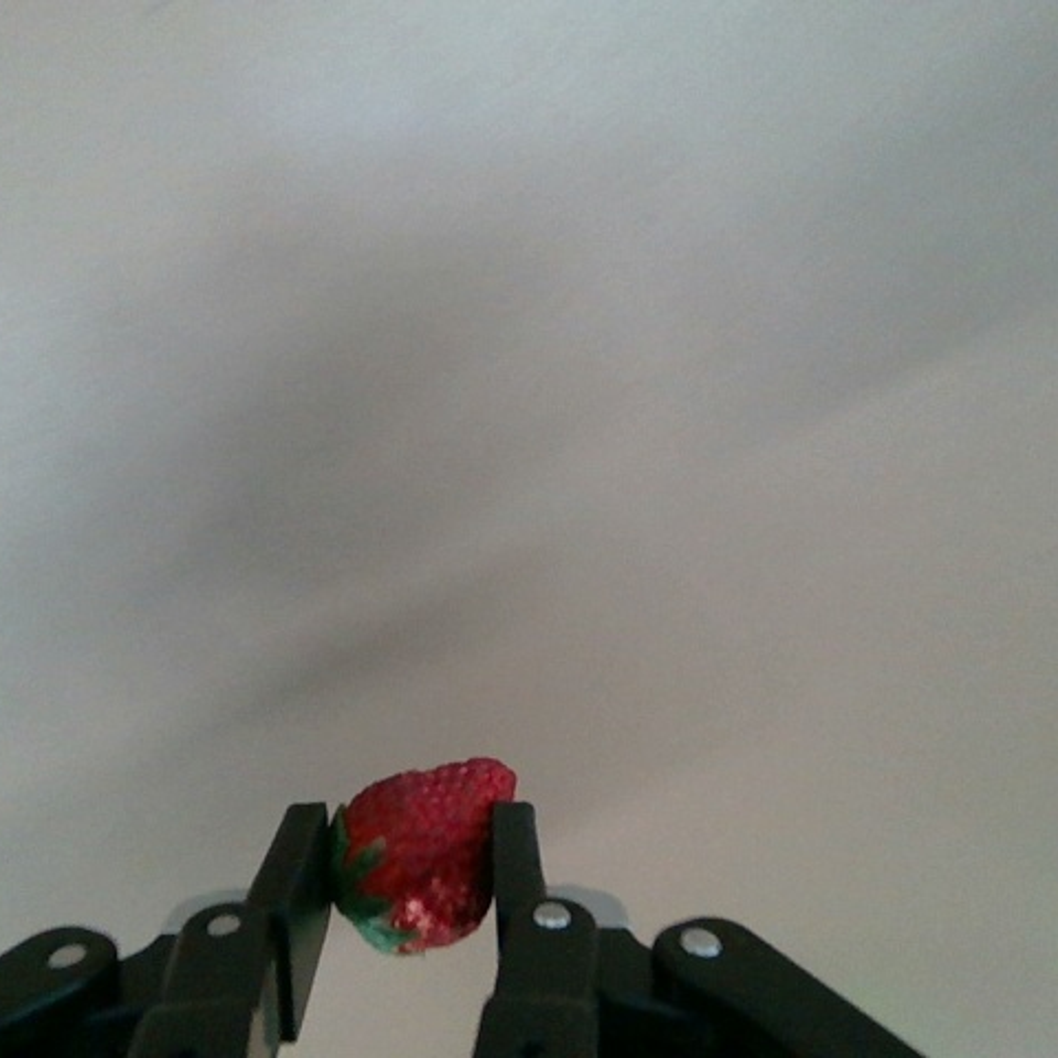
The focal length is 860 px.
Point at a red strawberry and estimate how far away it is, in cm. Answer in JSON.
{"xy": [413, 836], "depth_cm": 14.2}
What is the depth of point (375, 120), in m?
0.246
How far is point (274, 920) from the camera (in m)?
0.121
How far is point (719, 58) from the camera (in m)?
0.240
